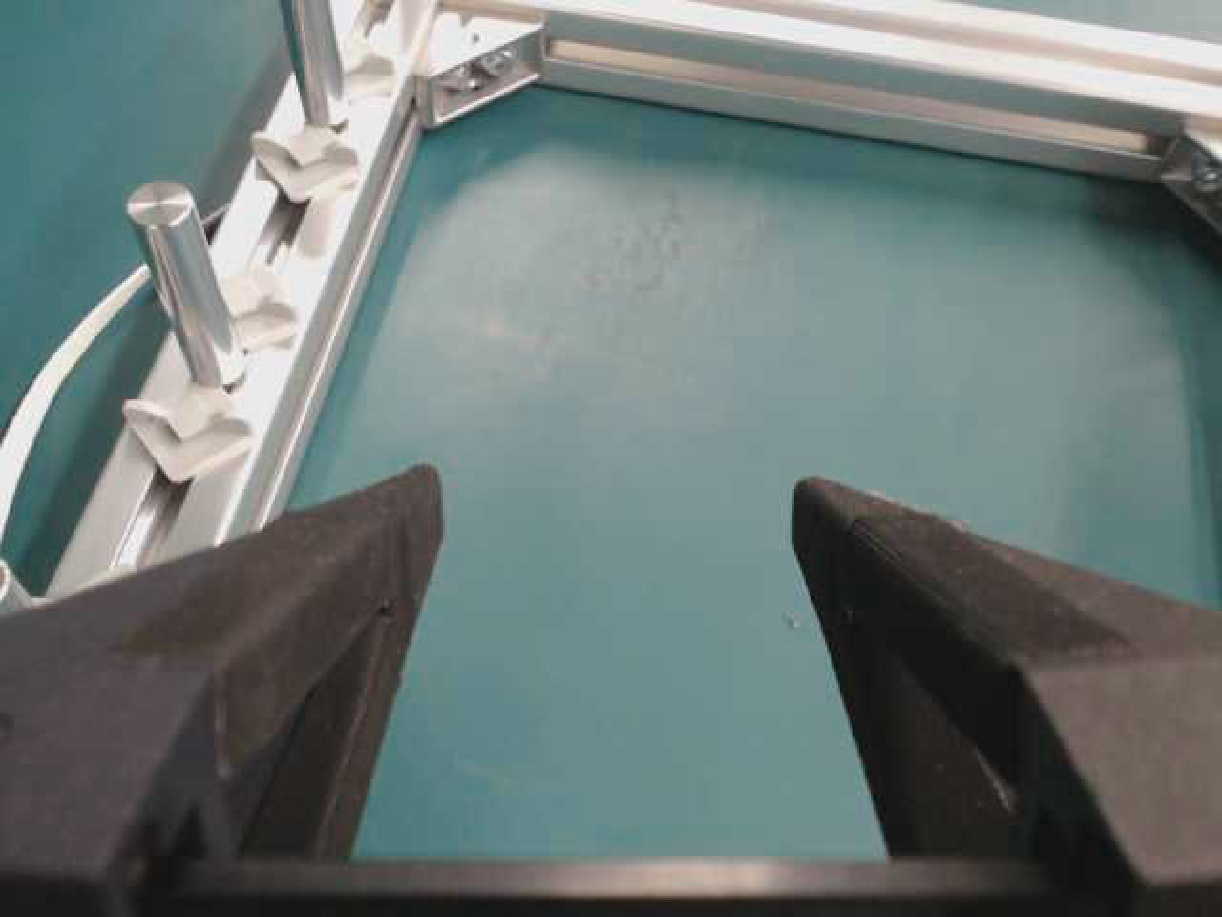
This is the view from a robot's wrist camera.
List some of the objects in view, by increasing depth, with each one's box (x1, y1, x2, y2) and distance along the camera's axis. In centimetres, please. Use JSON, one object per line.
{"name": "silver metal rod", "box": [128, 183, 244, 388], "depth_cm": 22.2}
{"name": "white plastic holder", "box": [122, 384, 252, 483], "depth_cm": 25.2}
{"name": "white plastic holder", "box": [221, 264, 298, 353], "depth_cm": 27.0}
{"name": "silver metal rod", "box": [281, 0, 346, 128], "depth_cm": 28.3}
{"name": "aluminum profile rail", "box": [50, 0, 435, 596], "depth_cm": 28.5}
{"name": "white plastic holder", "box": [252, 124, 359, 204], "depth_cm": 29.5}
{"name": "white plastic holder", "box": [342, 34, 397, 103], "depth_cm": 31.4}
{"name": "metal corner bracket", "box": [52, 0, 1222, 594], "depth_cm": 33.5}
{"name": "aluminum profile rail", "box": [449, 0, 1222, 181], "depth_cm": 33.6}

